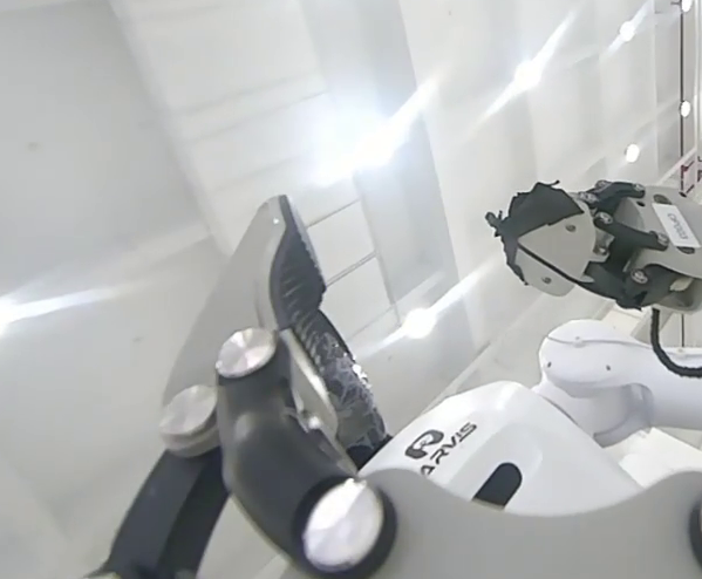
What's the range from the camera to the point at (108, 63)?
roughly 4522 millimetres
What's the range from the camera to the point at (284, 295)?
roughly 107 millimetres
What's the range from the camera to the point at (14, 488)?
roughly 4632 millimetres
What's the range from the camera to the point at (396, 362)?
roughly 5642 millimetres
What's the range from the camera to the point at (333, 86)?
roughly 4908 millimetres
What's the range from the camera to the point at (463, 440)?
roughly 488 millimetres
